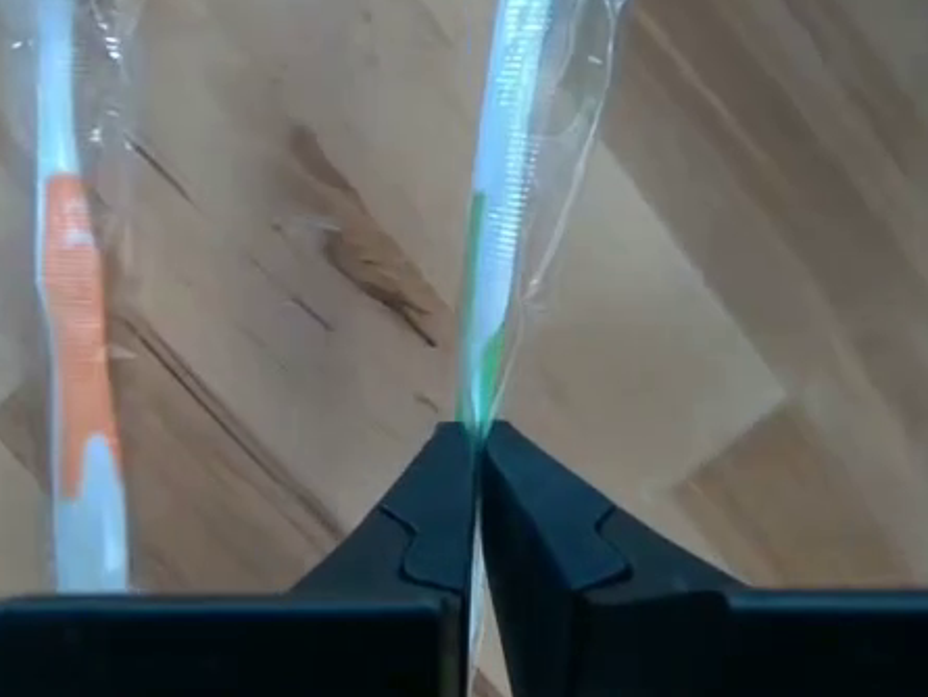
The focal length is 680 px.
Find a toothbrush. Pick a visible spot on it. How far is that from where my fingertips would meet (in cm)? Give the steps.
Where the fingertips would meet: pixel (484, 443), depth ~ 10.9 cm
Toothbrush: pixel (86, 447), depth ~ 13.3 cm
Ahead = object depth - fingertip depth = 13.3 - 10.9 = 2.4 cm
Right of the fingertips ~ -7.6 cm
Down from the fingertips ~ 0.5 cm
Straight-line distance = sqrt(ahead**2 + right**2 + down**2) = sqrt(2.4**2 + (-7.6)**2 + 0.5**2) = 8.0 cm
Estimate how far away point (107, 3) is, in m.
0.125
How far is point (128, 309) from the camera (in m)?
0.132
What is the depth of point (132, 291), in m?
0.131
